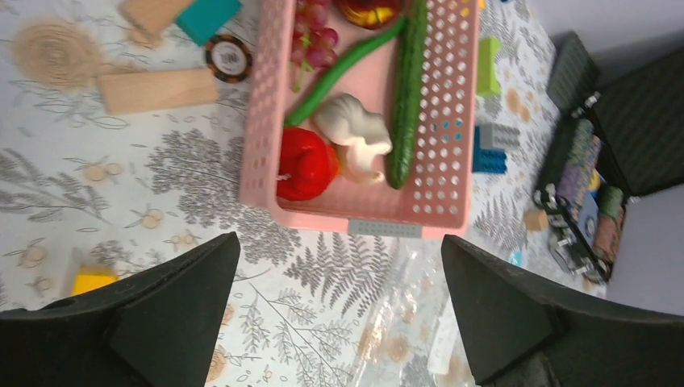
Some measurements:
From the camera's viewpoint, would 'go right of the teal block at (195, 24)' be a good hint for finding the long green pod at (373, 42)?
=> yes
On a slide of this picture viewed from its reverse side, which way from the long green pod at (373, 42) is the teal block at (195, 24), right or left?
=> right
